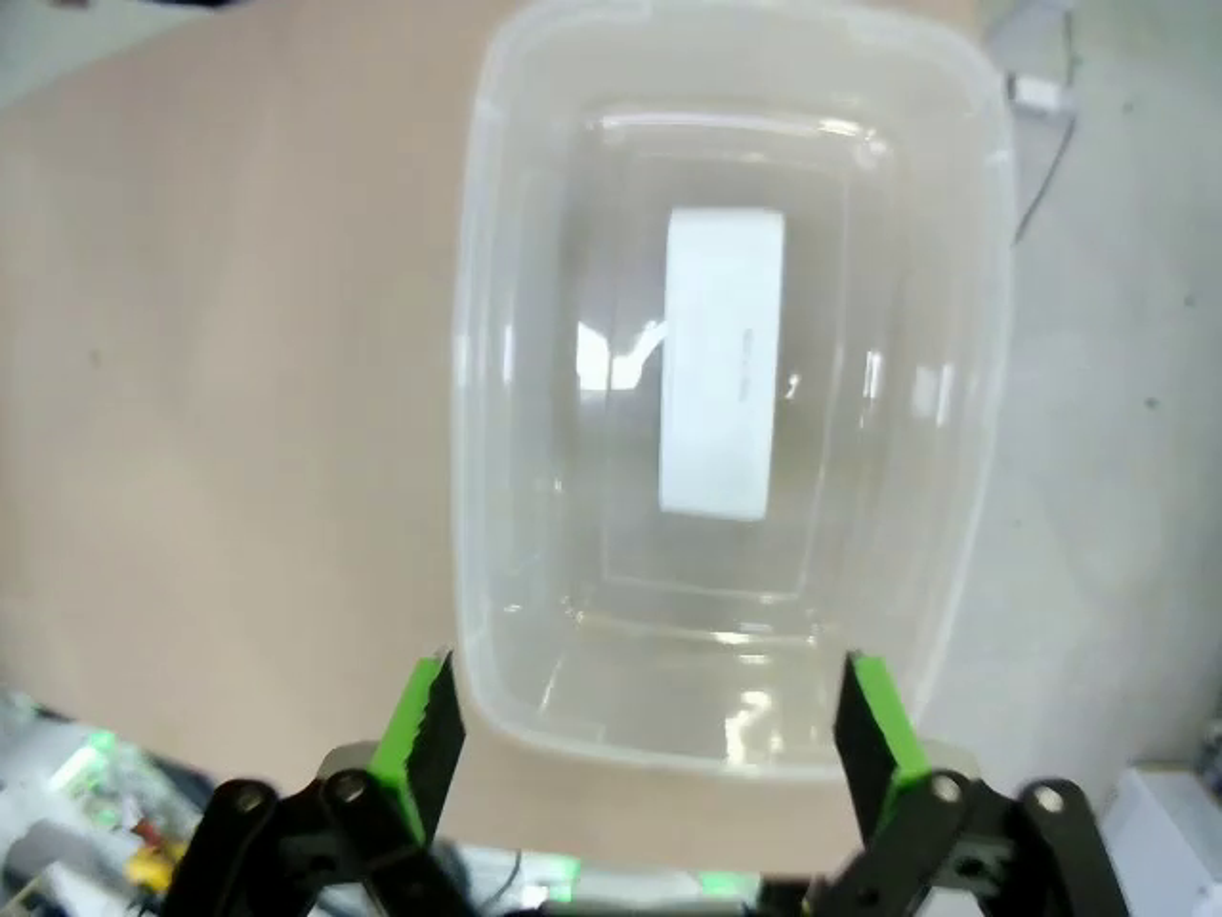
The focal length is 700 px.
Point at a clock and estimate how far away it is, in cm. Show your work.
Position in the image: (724, 363)
Opposite edges: (714, 517), (727, 208)
Span in pixels = sqrt((727 - 714)^2 + (517 - 208)^2) = 309 px
Real span: about 13.2 cm
Depth = focal length * real span / span in pixels = 700 * 13.2 / 309 = 29.9 cm
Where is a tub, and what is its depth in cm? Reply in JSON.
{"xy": [501, 478], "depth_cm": 30.3}
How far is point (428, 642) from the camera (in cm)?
42.2
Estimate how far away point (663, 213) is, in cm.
33.6
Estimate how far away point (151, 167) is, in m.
0.368
